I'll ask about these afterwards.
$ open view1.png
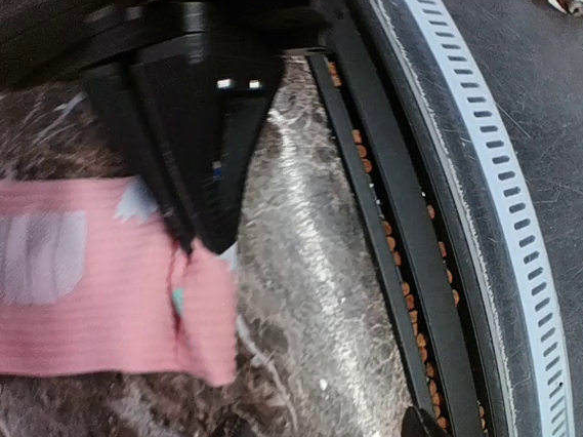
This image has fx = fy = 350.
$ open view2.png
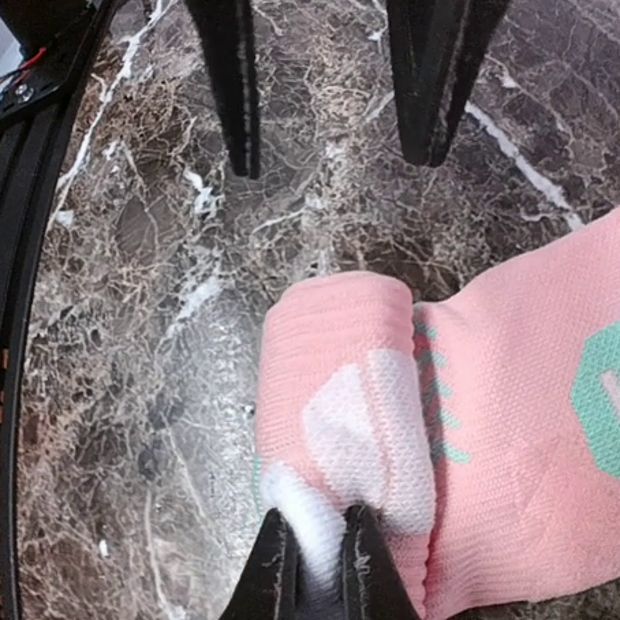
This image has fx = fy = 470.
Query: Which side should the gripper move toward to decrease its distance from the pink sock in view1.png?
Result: left
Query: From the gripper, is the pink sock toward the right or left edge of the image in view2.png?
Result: right
